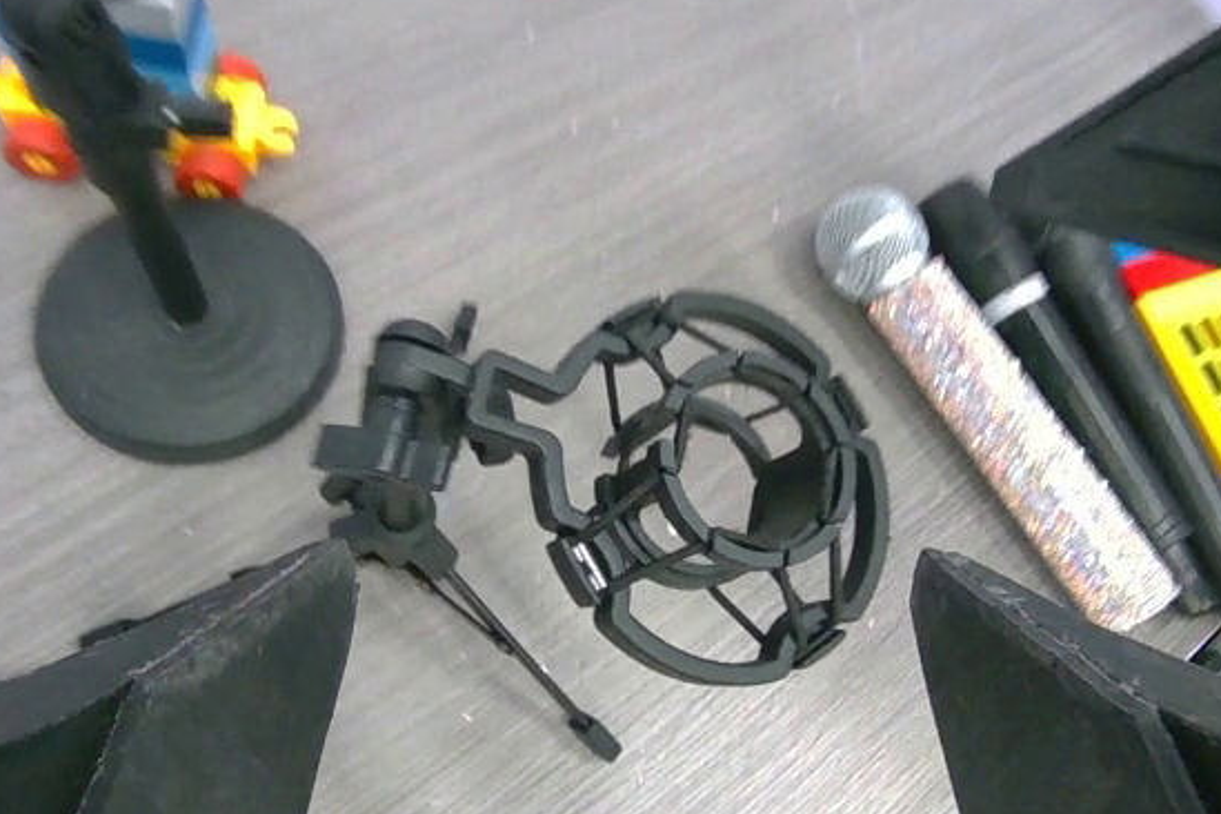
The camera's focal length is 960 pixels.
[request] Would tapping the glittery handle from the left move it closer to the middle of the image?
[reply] no
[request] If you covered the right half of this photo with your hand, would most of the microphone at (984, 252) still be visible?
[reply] no
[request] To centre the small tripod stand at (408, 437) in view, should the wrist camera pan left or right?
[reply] left
